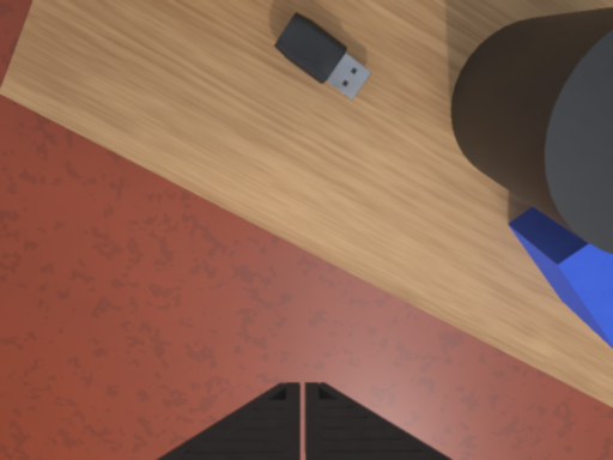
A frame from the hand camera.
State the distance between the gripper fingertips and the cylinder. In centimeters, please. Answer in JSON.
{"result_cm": 8.8}
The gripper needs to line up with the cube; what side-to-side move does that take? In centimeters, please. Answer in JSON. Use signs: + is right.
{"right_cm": 8.9}
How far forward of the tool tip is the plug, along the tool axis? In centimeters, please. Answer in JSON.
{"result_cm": 9.4}
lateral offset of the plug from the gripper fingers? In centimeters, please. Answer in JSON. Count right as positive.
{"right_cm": 0.7}
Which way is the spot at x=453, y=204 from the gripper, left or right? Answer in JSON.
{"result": "right"}
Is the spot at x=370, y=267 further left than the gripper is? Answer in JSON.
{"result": false}
